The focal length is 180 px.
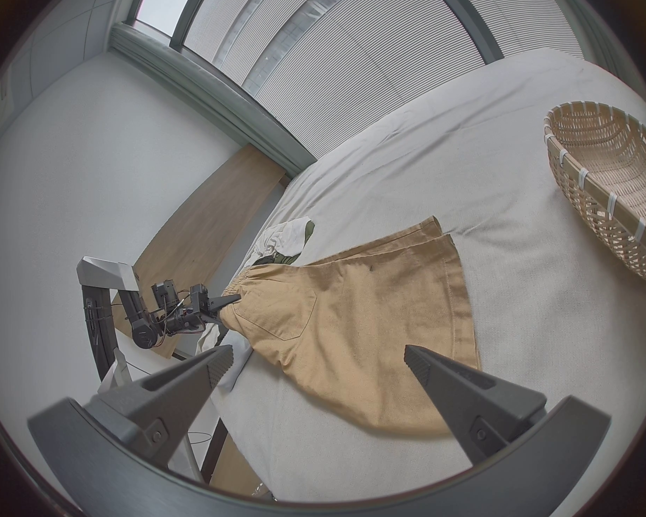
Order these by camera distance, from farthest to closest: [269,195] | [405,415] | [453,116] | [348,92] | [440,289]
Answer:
[269,195] > [348,92] > [453,116] > [440,289] > [405,415]

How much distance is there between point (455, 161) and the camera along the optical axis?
0.923ft

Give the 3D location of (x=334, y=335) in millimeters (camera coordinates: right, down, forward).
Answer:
(18, 118, 268)

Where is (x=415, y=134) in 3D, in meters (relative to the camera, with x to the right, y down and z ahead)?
(0.281, -0.371, 0.448)

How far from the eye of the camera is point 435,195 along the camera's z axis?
28.1 cm

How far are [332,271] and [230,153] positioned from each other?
1.393m

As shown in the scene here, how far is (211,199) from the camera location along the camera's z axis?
0.975 m

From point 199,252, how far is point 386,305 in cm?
100.3

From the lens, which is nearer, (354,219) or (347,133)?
(354,219)

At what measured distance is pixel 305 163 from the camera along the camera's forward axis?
1297 mm

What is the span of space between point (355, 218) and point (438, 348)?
330 mm

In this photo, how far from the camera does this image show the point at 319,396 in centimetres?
19.6

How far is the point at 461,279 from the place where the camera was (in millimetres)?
178

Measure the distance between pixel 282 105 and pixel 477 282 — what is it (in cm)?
147.5

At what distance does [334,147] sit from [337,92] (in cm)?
39.2

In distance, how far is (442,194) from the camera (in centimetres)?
27.0

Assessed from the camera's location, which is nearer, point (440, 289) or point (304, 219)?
point (440, 289)

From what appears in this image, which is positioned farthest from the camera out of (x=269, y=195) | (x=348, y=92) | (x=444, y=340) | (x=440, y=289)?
(x=269, y=195)

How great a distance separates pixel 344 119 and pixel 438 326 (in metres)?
1.301

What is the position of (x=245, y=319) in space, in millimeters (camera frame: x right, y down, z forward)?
(-144, 114, 315)

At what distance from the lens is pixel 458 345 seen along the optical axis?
0.150m

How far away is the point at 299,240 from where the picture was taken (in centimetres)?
56.1

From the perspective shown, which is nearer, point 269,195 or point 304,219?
point 304,219
